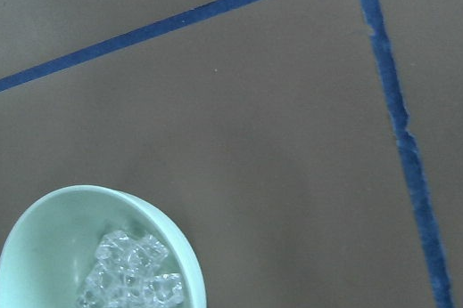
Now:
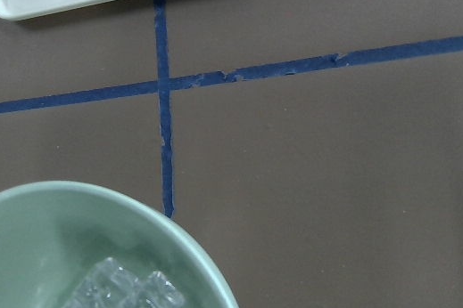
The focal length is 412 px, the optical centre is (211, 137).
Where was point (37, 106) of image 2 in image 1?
[177, 26]
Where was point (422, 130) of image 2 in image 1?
out of view
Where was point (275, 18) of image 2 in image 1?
out of view
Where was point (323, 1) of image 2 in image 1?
out of view
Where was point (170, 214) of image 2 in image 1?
[405, 124]
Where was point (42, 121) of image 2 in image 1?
[187, 43]
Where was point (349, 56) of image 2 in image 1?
out of view
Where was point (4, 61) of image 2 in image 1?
out of view
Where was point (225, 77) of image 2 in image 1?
out of view
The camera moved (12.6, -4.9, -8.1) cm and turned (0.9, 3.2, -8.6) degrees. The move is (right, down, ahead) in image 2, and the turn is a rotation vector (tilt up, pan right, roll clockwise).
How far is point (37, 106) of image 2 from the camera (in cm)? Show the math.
In image 1: (177, 26)
Lens distortion: small
Without the rotation = (177, 26) rotated by (-0.9, -3.2, 8.6) degrees = (171, 27)
Parallax in x = 171 - 37 = 134 px
Pixels from centre = 171 - 211 = -40 px
Depth = (focal length * move right - pixels from centre * move ahead) / parallax = (412 * 12.6 - (-40) * (-8.1)) / 134 = (5191.2 - 324) / 134 = 4867.2 / 134 = 36.3 cm
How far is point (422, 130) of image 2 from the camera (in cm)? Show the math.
In image 1: out of view, so can't triangulate
Depth ≈ 27.2 cm
